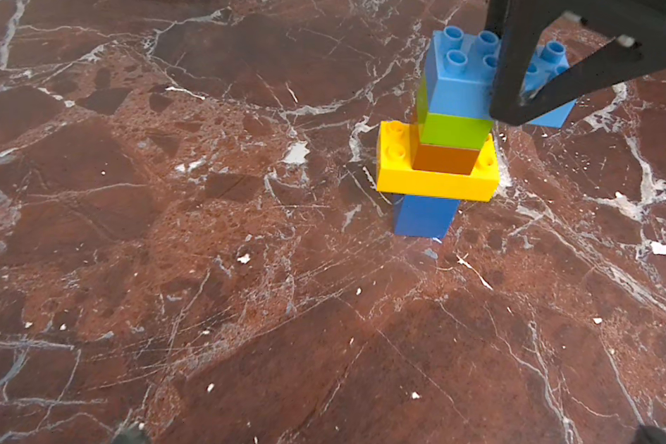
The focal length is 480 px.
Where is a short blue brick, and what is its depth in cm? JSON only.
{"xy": [423, 213], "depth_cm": 27.6}
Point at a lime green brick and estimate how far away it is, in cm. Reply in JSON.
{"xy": [451, 131], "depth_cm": 22.9}
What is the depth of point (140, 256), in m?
0.254
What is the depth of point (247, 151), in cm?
30.7
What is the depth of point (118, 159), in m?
0.288
